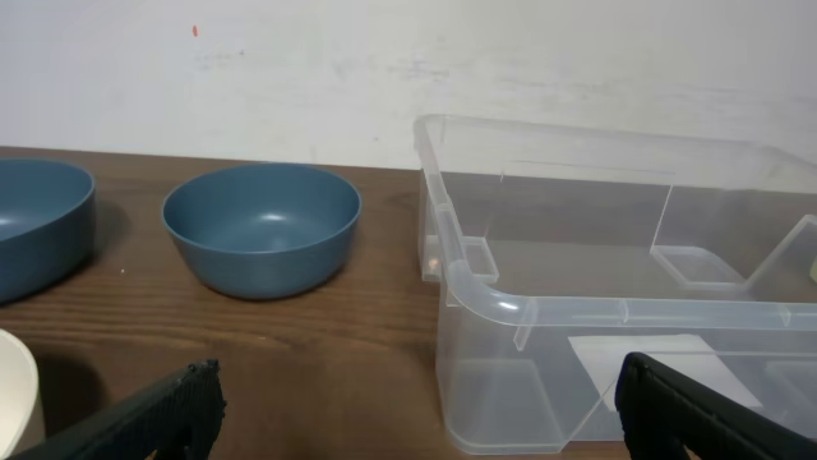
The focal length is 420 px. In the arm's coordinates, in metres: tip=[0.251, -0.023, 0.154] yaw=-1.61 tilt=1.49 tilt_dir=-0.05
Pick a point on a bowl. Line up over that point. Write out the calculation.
Bowl: at (259, 217)
Where the gripper would land: below the image
Offset right in the image ≈ -0.137 m
Offset up in the image ≈ 0.308 m
Image right, in the arm's axes = (cos(yaw), sin(yaw)) = (cos(-1.61), sin(-1.61)) = (-0.039, -0.999)
Image up, in the arm's axes = (-sin(yaw), cos(yaw)) = (0.999, -0.039)
Move = offset right × image right + offset up × image up = -0.137 × (-0.039, -0.999) + 0.308 × (0.999, -0.039) = (0.313, 0.125) m
New position = tip + move = (0.251, -0.023) + (0.313, 0.125) = (0.564, 0.102) m
Length of the move = √(0.313² + 0.125²) = 0.337 m
Already lined up (within 0.02 m)? 0.337 ≥ 0.02, so no
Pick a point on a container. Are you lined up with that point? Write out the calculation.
Container: at (617, 243)
Where the gripper would land: below the image
Offset right in the image ≈ 0.253 m
Offset up in the image ≈ 0.327 m
Image right, in the arm's axes = (cos(yaw), sin(yaw)) = (cos(-1.61), sin(-1.61)) = (-0.039, -0.999)
Image up, in the arm's axes = (-sin(yaw), cos(yaw)) = (0.999, -0.039)
Move = offset right × image right + offset up × image up = 0.253 × (-0.039, -0.999) + 0.327 × (0.999, -0.039) = (0.317, -0.266) m
New position = tip + move = (0.251, -0.023) + (0.317, -0.266) = (0.568, -0.289) m
Length of the move = √(0.317² + (-0.266)²) = 0.414 m
Lined up (within 0.02 m)? 0.414 ≥ 0.02, so no
